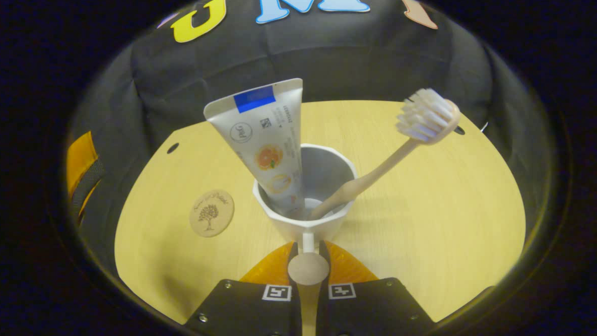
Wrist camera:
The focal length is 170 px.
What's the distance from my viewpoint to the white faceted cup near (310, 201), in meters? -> Roughly 0.194 m
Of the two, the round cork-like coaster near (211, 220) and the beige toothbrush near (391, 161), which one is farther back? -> The round cork-like coaster
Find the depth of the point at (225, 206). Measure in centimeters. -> Roughly 22.5 cm
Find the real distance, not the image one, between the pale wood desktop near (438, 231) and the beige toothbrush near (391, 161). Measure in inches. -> Roughly 6.9 in
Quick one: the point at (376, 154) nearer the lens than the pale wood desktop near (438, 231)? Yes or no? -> No
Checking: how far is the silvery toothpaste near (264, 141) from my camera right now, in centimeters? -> Roughly 7.8 cm
